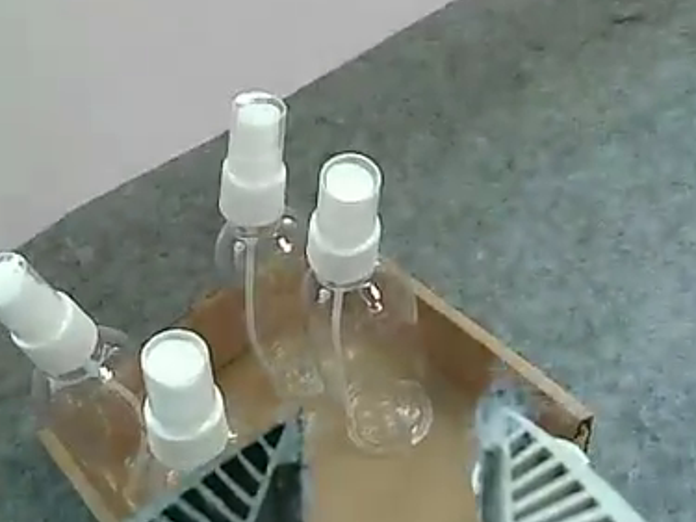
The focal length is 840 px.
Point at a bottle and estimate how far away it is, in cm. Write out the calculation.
Position in the image: (360, 309)
Opposite edges: (308, 312), (414, 295)
Apparent size = √((414 − 308)² + (312 − 295)²) = 107 px
Physical size ≈ 3.8 cm
Depth = focal length × physical size ÷ apparent size = 840 × 3.8 ÷ 107 = 29.8 cm
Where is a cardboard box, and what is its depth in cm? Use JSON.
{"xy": [394, 519], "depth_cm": 32.8}
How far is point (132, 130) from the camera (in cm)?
46.7
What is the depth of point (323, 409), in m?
0.365
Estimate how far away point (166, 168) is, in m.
0.487
